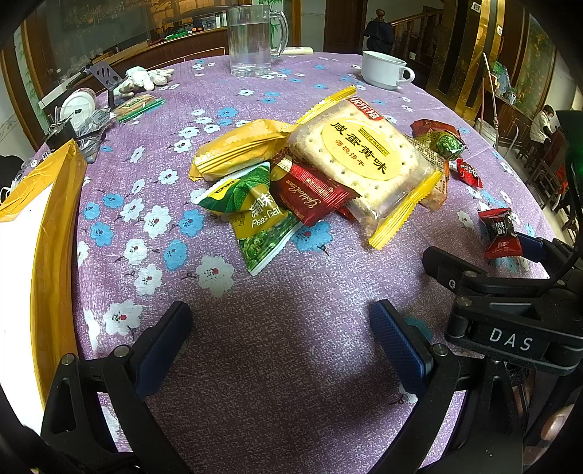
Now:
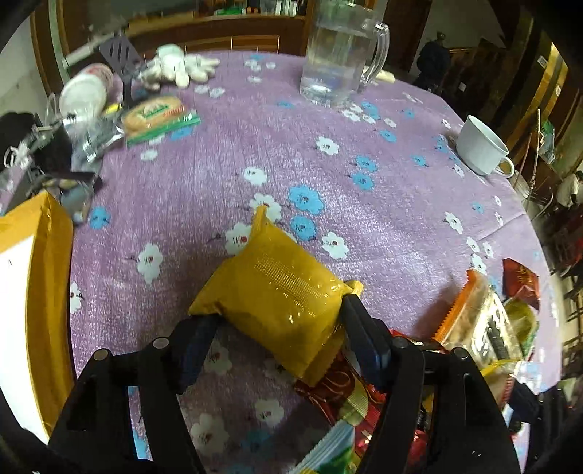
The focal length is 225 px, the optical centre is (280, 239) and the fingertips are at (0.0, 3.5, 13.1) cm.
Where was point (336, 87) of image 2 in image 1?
[253, 64]
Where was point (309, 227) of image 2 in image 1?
[228, 121]
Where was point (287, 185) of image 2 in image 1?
[216, 110]
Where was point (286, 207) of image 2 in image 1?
[215, 118]
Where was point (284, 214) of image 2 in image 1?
[214, 120]
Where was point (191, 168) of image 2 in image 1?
[160, 117]
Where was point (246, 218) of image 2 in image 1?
[191, 125]
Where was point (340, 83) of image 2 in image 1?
[255, 61]
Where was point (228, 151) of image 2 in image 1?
[182, 107]
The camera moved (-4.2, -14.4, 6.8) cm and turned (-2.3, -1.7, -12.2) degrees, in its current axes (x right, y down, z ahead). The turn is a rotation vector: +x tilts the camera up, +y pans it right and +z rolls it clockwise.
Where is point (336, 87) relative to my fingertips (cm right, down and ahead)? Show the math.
In image 1: (253, 64)
Lens distortion: too large to triangulate
Estimated depth ≈ 23.5 cm
Right of the camera ≈ 7.2 cm
Down from the camera ≈ -19.5 cm
From the fingertips = (right, down, depth) − fingertips = (7.2, -19.5, 23.5) − (0.0, 3.5, 13.1) = (7.2, -23.0, 10.4) cm
Between the fingers? no
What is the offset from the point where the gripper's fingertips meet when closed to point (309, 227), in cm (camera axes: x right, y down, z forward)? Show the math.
In image 1: (228, 121)
Lens distortion: too large to triangulate
Estimated depth ≈ 15.4 cm
Right of the camera = (x − centre x) × depth ÷ focal length = (309 − 280) × 15.4 ÷ 225 = 2.0 cm
Down from the camera = (y − centre y) × depth ÷ focal length = (227 − 239) × 15.4 ÷ 225 = -0.8 cm
From the fingertips = (right, down, depth) − fingertips = (2.0, -0.8, 15.4) − (0.0, 3.5, 13.1) = (2.0, -4.3, 2.3) cm
Between the fingers? no
